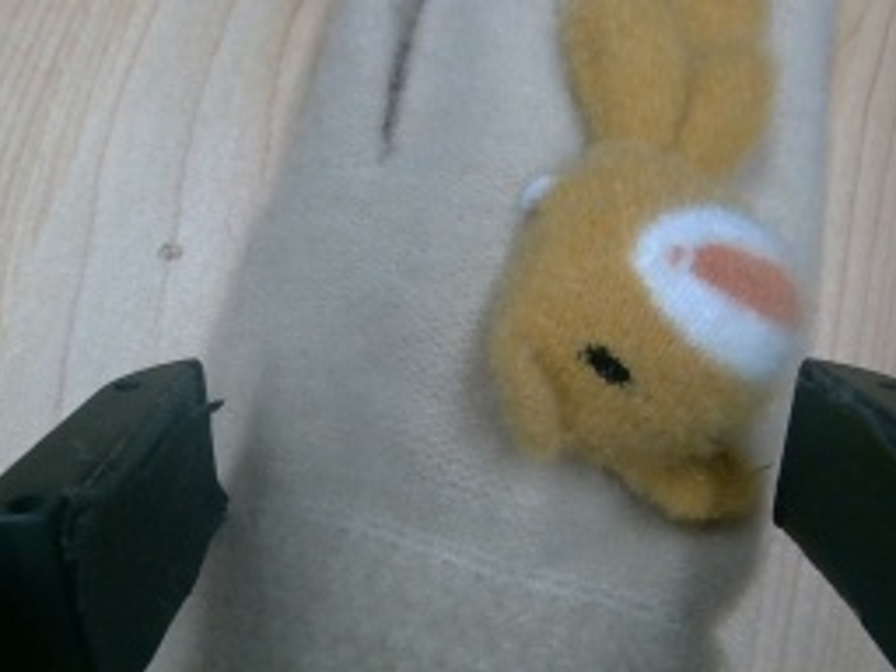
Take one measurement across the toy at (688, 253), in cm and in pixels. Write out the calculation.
True span ≈ 3.1 cm
Opposite edges: (528, 216), (784, 275)
Span in pixels = √((784 - 528)² + (275 - 216)²) = 263 px
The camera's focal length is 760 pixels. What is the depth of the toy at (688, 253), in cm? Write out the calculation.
Distance = focal length × true span / span in pixels = 760 × 3.1 / 263 = 9.0 cm
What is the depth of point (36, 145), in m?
0.15
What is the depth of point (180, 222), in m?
0.14
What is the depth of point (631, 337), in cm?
8.4
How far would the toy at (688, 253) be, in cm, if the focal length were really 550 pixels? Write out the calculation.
Distance = focal length × true span / span in pixels = 550 × 3.1 / 263 = 6.5 cm
